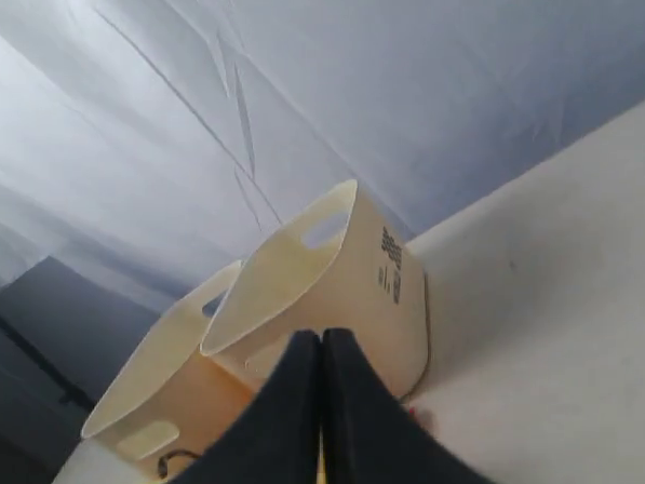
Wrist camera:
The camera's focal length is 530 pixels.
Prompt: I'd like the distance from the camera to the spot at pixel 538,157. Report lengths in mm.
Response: Approximately 772 millimetres.

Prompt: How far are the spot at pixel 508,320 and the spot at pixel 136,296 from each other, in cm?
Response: Roughly 88.2 centimetres.

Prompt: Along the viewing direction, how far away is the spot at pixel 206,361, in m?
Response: About 0.520 metres from the camera.

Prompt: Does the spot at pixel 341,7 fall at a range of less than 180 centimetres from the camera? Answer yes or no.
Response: yes

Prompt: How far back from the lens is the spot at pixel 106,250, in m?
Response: The depth is 1.087 metres.

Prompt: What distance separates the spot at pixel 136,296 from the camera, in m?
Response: Approximately 1.144 metres.

